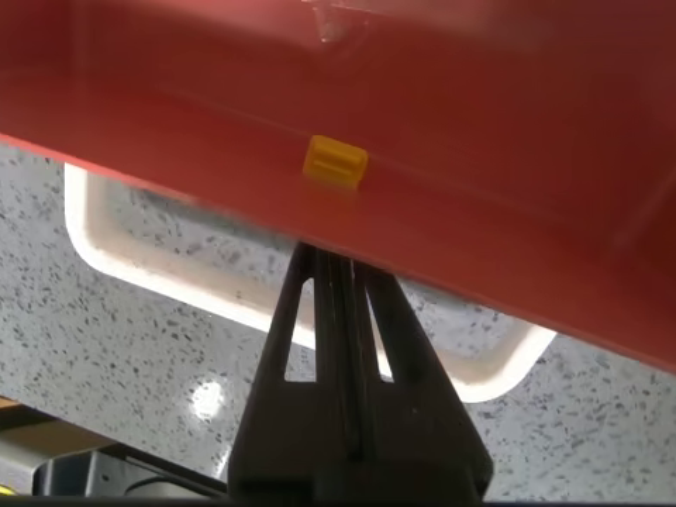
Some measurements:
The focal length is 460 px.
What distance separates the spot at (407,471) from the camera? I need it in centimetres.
6.2 centimetres

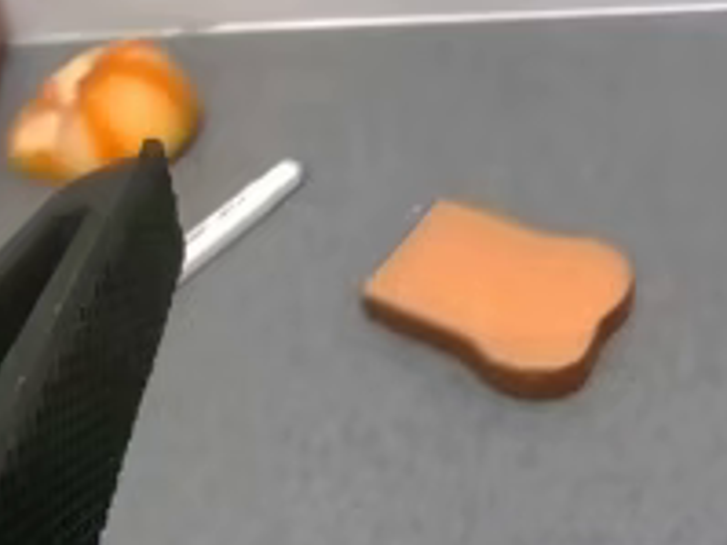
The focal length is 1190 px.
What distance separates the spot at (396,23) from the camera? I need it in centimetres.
77.4 centimetres

